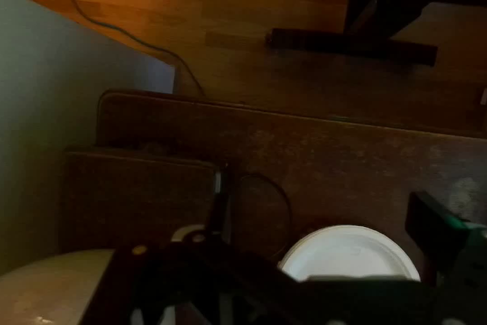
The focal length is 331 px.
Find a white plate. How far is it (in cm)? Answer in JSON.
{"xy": [351, 252], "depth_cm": 56.6}
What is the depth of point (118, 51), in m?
0.956
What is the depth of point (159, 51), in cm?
168.2
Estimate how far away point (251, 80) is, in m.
1.665
